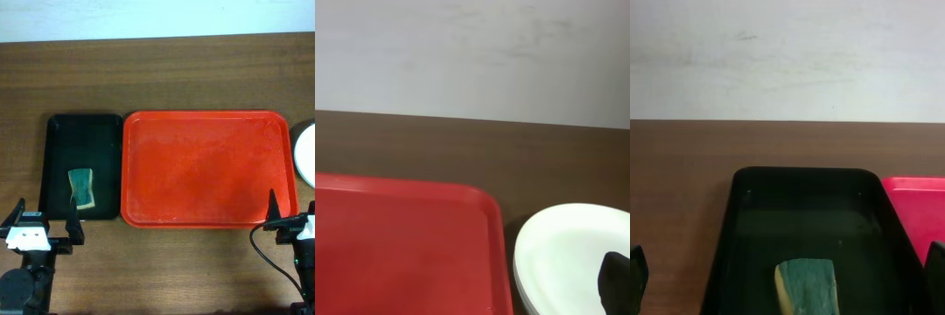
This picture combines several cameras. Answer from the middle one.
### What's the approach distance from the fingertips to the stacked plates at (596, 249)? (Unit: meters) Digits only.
0.182

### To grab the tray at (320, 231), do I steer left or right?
left

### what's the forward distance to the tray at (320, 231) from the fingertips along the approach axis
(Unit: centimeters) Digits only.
19.5

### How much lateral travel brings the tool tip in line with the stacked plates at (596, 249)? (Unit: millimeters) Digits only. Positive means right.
+153

